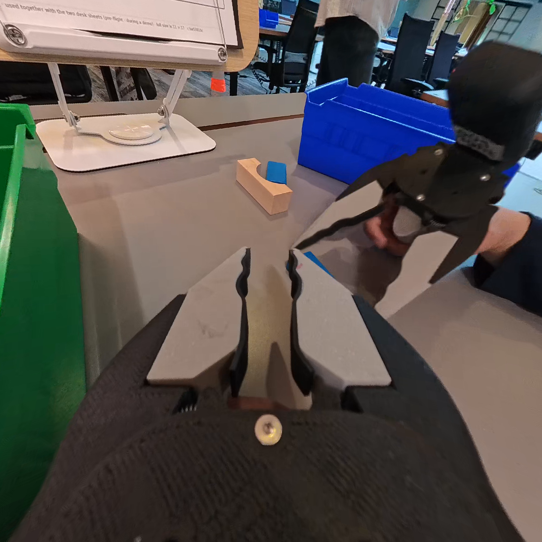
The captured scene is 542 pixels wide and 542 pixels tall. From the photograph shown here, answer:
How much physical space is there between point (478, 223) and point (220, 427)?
0.712ft

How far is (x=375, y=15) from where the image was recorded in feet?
3.611

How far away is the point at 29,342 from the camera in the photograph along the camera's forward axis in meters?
0.091

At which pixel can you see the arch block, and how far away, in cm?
[262, 185], 28.4 cm

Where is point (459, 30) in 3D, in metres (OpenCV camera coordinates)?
(4.107, -5.260, 4.964)

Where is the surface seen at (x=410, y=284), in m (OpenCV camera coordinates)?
(0.110, 0.011, 0.179)

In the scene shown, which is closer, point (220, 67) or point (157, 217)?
point (157, 217)

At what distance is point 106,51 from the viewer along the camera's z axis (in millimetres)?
214

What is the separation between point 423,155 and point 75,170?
0.384m

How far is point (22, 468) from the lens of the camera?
3.02 inches

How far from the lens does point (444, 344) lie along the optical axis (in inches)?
8.22

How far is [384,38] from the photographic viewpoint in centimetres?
386.5

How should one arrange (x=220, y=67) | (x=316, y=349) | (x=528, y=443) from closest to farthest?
(x=316, y=349) < (x=528, y=443) < (x=220, y=67)

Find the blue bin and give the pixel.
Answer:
[366,137]

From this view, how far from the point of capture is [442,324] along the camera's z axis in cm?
22.4

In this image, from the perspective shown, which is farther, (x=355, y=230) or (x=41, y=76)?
(x=41, y=76)

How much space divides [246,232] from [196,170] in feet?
0.495

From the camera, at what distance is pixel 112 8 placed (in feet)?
0.701

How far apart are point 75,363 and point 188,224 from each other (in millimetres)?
164
